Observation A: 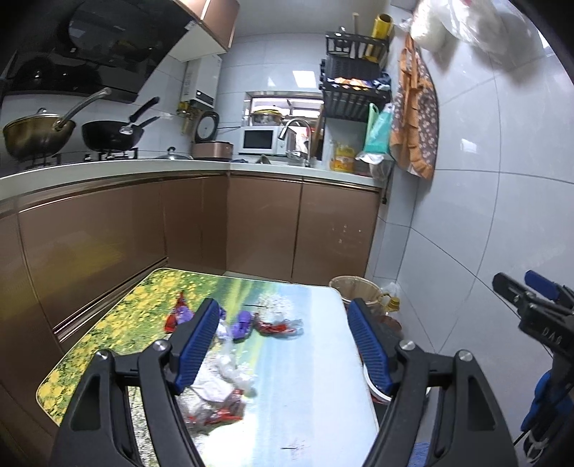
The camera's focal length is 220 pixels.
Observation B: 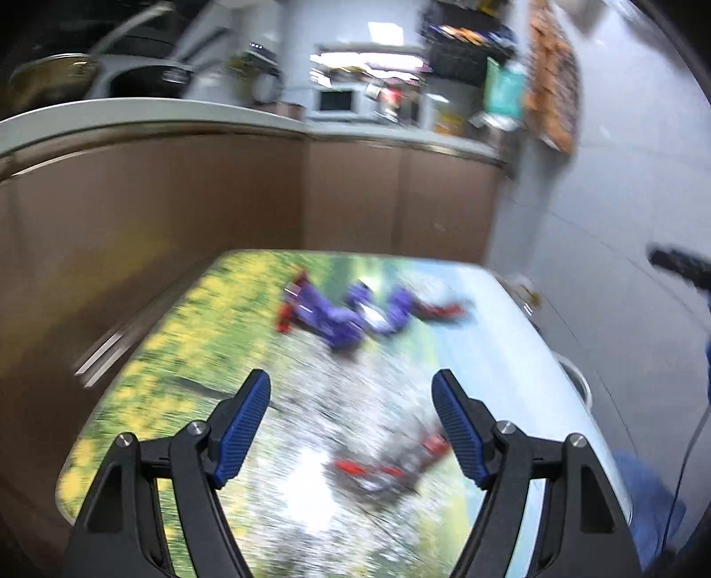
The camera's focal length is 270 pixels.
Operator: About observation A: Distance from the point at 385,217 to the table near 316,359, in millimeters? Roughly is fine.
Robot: It comes to 880 millimetres.
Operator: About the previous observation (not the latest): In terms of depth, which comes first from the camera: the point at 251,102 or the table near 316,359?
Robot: Should be the table near 316,359.
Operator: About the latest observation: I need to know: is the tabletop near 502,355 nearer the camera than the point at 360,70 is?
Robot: yes
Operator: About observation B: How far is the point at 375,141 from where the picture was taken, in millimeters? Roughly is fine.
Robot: About 1038 millimetres.
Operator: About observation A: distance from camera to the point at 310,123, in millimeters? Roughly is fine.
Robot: Estimated at 1615 millimetres.
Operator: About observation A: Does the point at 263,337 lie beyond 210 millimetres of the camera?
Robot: yes
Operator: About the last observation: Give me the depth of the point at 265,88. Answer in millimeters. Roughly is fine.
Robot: That's 1230 millimetres.
